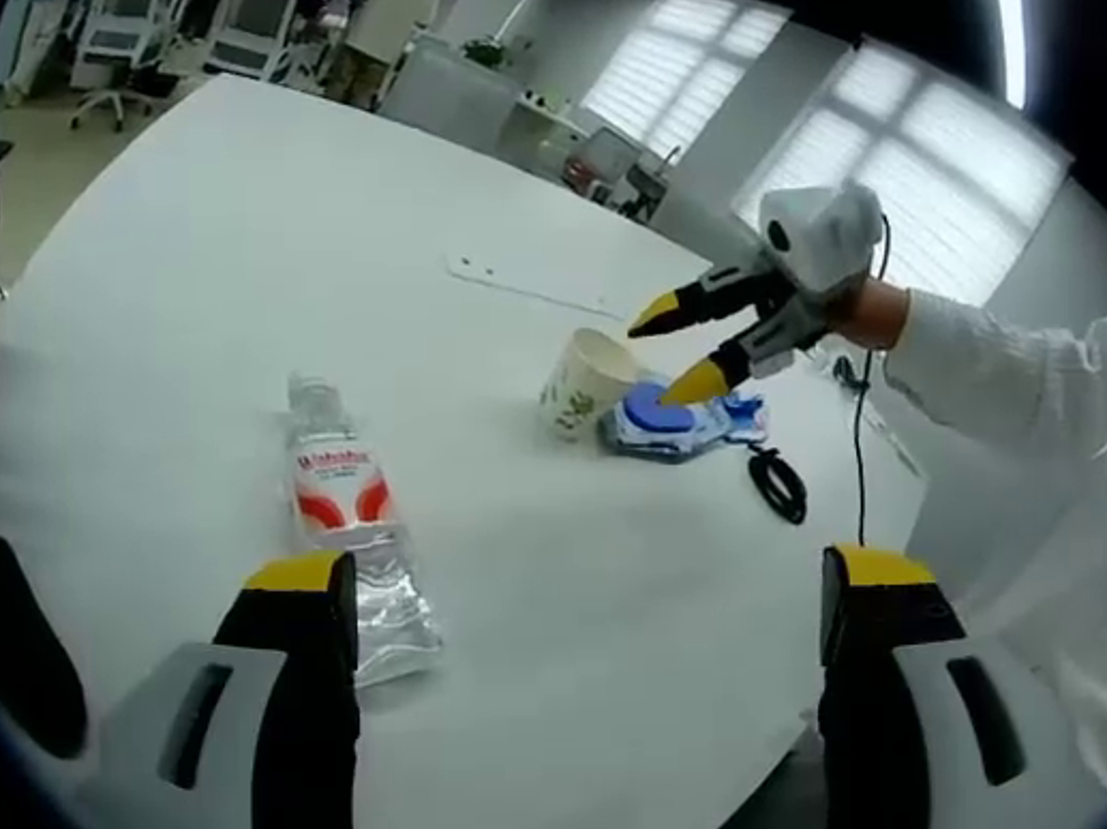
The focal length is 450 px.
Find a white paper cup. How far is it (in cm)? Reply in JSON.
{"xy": [583, 393], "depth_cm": 35.9}
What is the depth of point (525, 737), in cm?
17.2
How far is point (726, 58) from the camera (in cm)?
303.7
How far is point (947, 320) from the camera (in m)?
0.268
